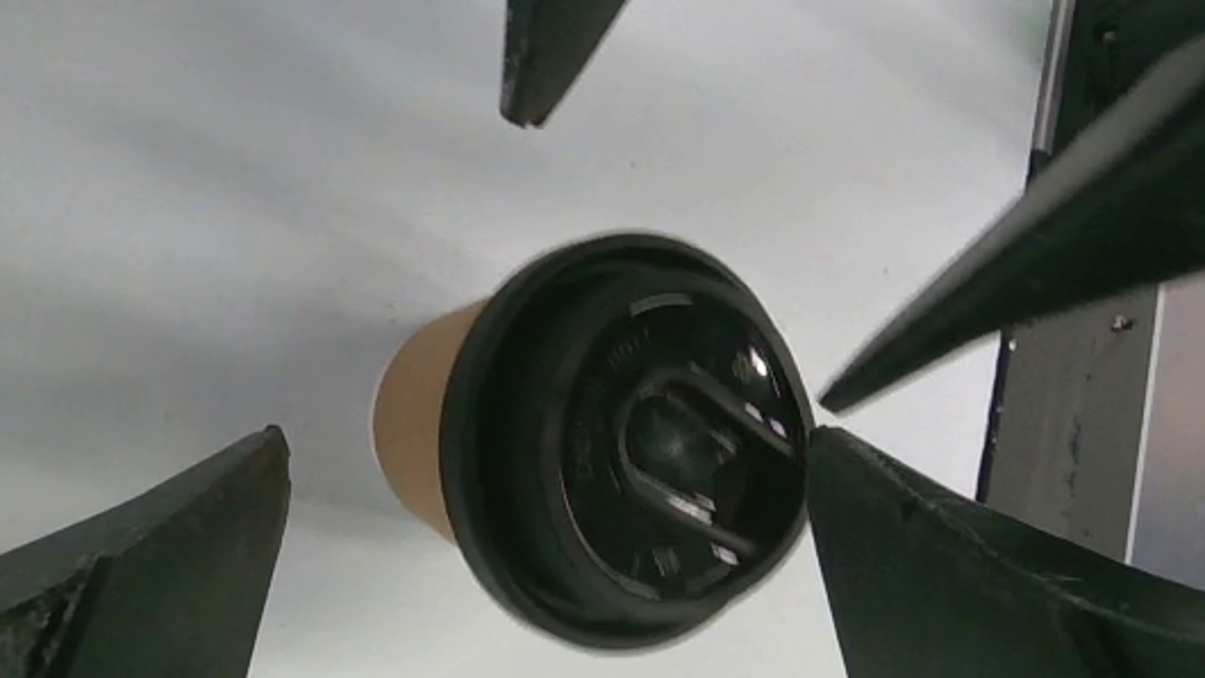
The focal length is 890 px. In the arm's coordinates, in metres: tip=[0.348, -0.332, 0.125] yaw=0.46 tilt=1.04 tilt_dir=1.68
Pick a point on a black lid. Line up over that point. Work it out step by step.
Black lid: pixel (624, 453)
Where the gripper would land: (501, 448)
Error right in the image ≈ 0.023 m
Error up in the image ≈ -0.001 m
Image right, in the arm's axes = (cos(yaw), sin(yaw)) = (cos(0.46), sin(0.46)) = (0.896, 0.444)
Image up, in the arm's axes = (-sin(yaw), cos(yaw)) = (-0.444, 0.896)
Move = error right × image right + error up × image up = 0.023 × (0.896, 0.444) + (-0.001) × (-0.444, 0.896) = (0.021, 0.009) m
Goal = tip + move = (0.348, -0.332) + (0.021, 0.009) = (0.369, -0.323) m
Distance to move = √(0.021² + 0.009²) = 0.023 m
Lined up before the move (within 0.02 m)? 0.023 ≥ 0.02, so no
